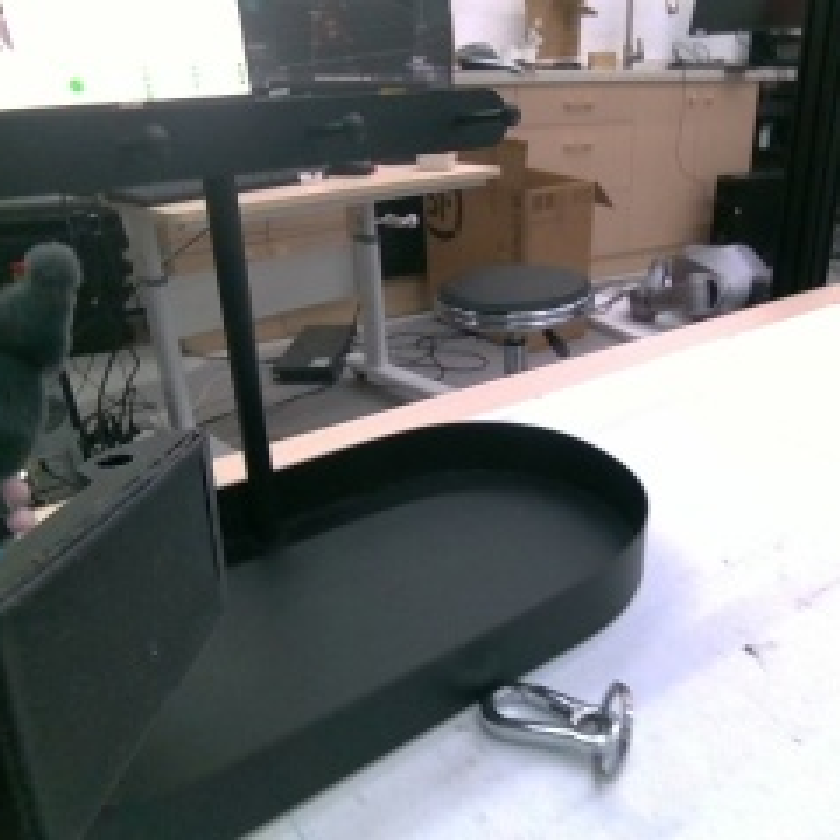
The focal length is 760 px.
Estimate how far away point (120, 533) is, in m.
0.068
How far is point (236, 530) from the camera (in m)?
0.355
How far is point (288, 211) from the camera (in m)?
1.424
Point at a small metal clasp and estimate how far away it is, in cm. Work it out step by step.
Location: (561, 719)
Endpoints: (483, 728), (630, 733)
Size in the image = sqrt((630 - 483)^2 + (733 - 728)^2) = 147 px
True size ≈ 4.9 cm
Distance = focal length * true size / size in the image = 760 * 4.9 / 147 = 25.3 cm
